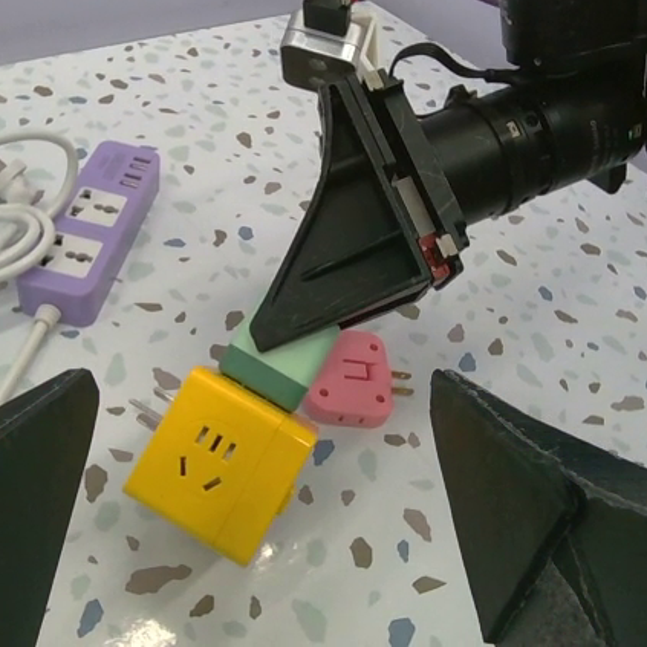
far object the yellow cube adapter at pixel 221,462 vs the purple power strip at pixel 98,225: The purple power strip
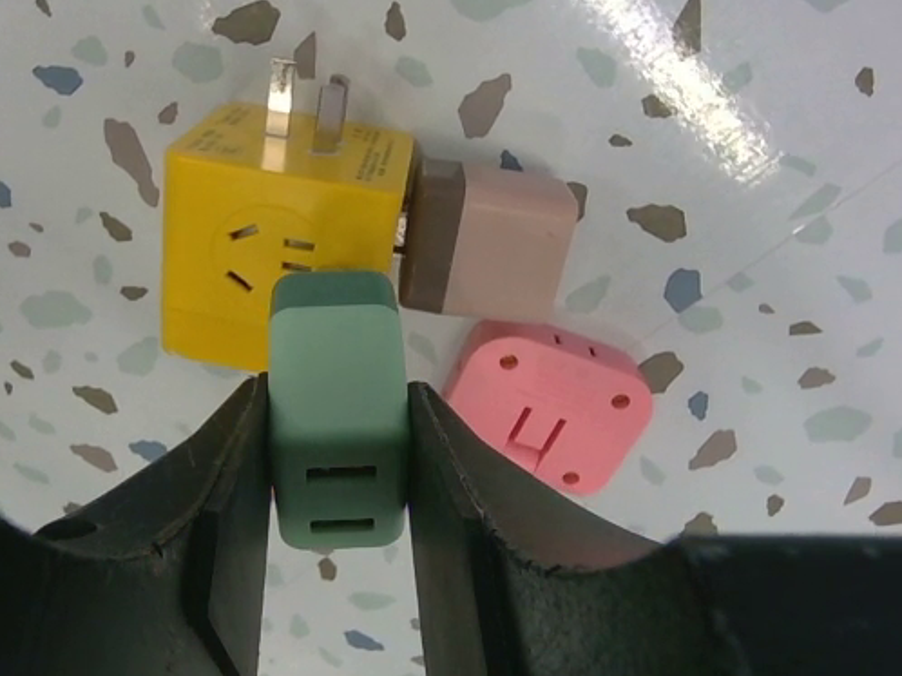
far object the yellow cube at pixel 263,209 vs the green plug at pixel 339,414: The yellow cube
